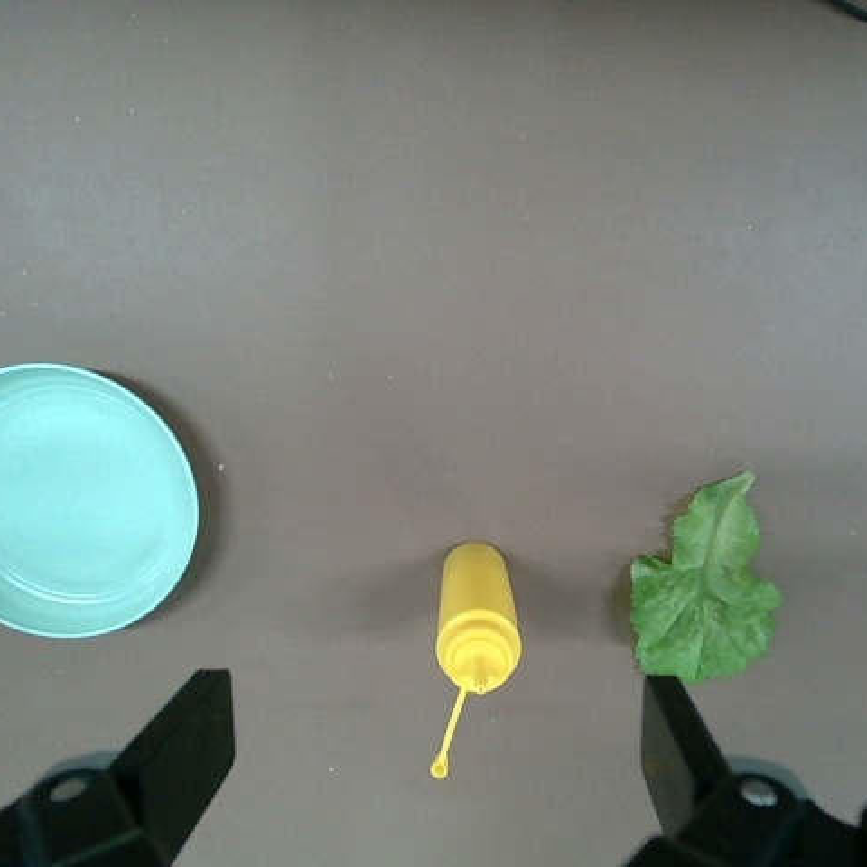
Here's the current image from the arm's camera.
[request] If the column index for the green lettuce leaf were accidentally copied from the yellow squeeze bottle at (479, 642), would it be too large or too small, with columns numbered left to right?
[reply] too small
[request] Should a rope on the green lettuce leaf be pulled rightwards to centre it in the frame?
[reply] no
